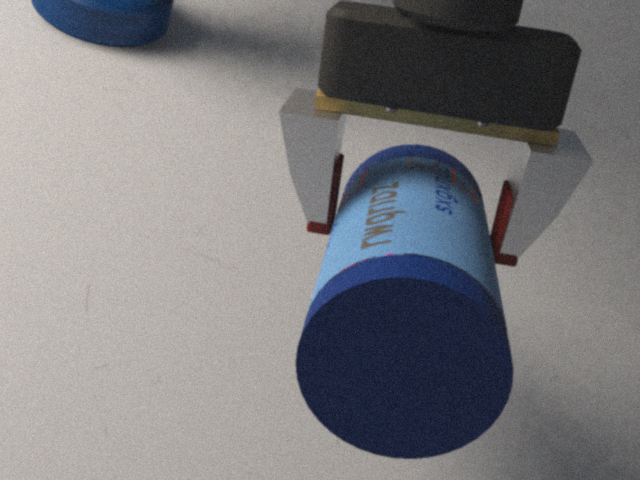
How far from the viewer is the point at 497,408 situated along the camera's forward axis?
0.22 meters

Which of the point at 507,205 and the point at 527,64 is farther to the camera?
the point at 507,205

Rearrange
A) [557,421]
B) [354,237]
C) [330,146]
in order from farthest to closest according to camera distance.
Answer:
[557,421] > [330,146] > [354,237]

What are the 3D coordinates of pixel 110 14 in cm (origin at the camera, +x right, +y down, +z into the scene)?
(-15.5, -16.7, 54.3)

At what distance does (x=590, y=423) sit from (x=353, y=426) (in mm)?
258

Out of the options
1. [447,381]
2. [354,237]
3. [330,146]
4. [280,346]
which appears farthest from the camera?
[280,346]

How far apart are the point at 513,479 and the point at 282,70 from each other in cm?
38.4

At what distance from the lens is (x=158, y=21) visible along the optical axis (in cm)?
57.4

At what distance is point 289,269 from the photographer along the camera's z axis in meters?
0.45

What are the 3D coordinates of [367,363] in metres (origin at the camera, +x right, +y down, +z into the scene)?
(0.014, 0.038, 0.223)

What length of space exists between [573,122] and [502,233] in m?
0.50

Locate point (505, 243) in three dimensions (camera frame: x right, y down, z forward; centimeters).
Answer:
(7.3, 0.1, 28.8)

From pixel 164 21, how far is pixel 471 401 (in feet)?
1.50

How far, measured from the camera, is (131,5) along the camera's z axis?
1.806 ft

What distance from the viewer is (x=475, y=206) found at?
289 millimetres

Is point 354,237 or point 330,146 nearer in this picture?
point 354,237

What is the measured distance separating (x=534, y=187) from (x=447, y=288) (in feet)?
0.27

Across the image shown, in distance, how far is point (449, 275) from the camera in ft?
0.71

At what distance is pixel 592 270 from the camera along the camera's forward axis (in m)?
0.56

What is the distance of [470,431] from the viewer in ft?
0.75

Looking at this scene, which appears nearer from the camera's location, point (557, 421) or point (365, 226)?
point (365, 226)

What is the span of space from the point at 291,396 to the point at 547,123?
0.20 metres

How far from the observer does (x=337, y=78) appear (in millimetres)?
267
